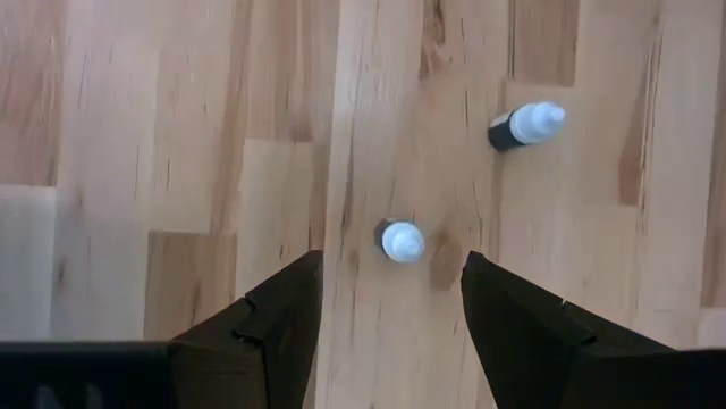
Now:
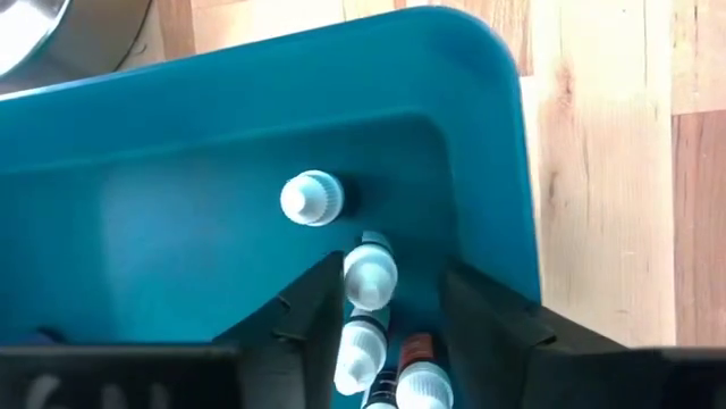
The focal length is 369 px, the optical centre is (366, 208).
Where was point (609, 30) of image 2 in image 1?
[114, 163]
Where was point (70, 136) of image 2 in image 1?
out of view
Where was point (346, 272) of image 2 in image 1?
moved
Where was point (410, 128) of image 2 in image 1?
out of view
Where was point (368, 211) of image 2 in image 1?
out of view
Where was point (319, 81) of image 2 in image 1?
out of view
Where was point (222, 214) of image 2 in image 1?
out of view
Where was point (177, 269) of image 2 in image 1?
out of view
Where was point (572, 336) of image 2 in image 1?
on the gripper
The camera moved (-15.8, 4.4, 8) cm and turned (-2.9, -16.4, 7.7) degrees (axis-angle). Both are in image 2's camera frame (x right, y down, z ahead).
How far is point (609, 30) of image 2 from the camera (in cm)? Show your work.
Same point in image 1: (114, 163)
Lens distortion: small
Corrected for the turn = (114, 163) rotated by (2.9, 16.4, -7.7) degrees = (241, 175)
Parallax in x = 241 − 609 = -368 px
Pixels from centre = 241 − 366 = -125 px
Depth = (focal length × move right − pixels from centre × move ahead) / parallax = (369 × (-15.8) − (-125) × 8) / (-368) = (-5830.2 − (-1000)) / (-368) = -4830.2 / (-368) = 13.1 cm
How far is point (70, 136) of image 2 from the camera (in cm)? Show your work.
Same point in image 1: out of view, so can't triangulate
Depth ≈ 15.1 cm
